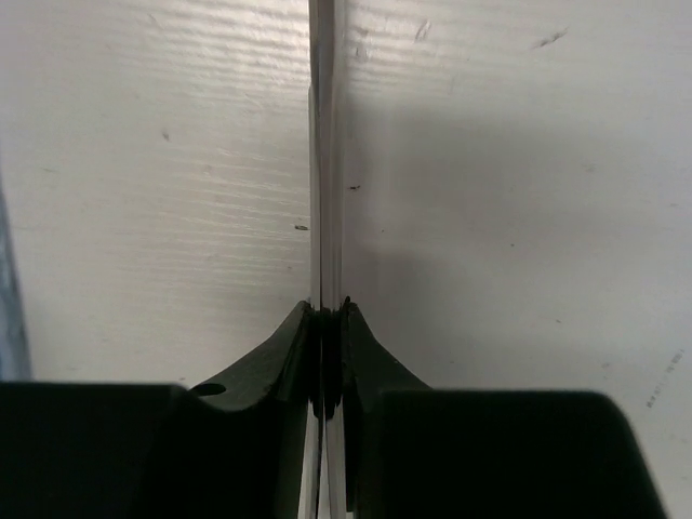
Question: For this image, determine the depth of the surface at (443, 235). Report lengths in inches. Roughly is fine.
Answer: 6 in

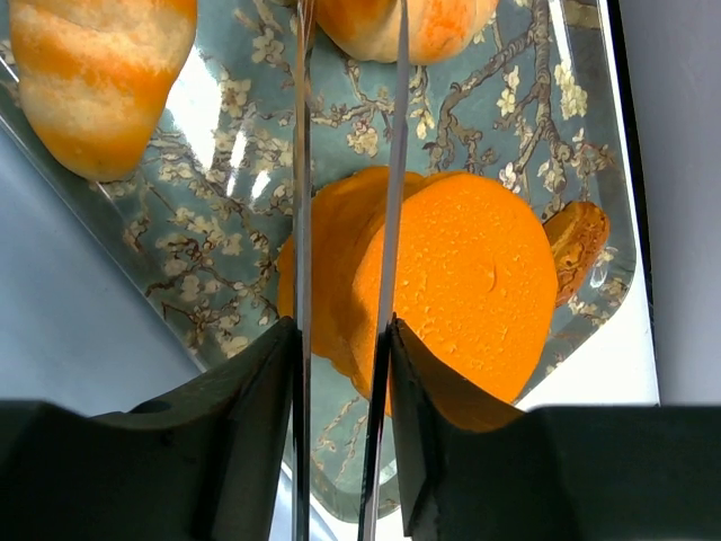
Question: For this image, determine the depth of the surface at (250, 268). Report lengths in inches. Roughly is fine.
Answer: 9 in

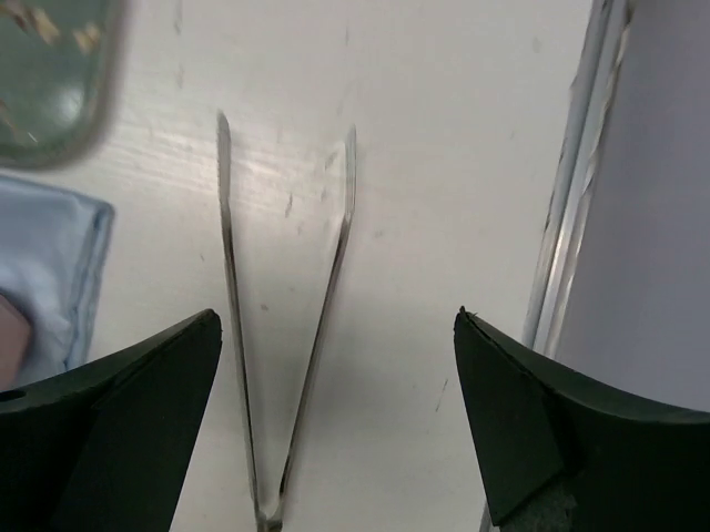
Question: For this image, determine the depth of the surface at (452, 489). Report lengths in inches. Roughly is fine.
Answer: 13 in

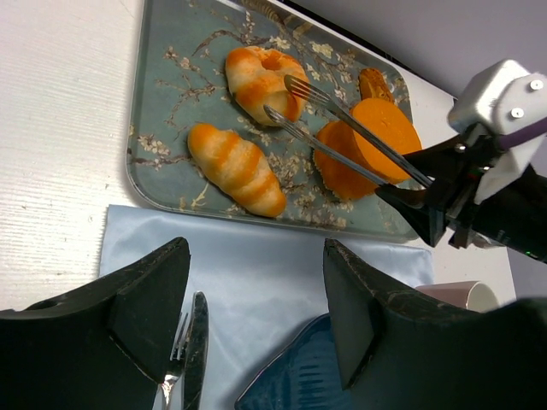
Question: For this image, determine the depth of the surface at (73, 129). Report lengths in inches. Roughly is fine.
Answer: 12 in

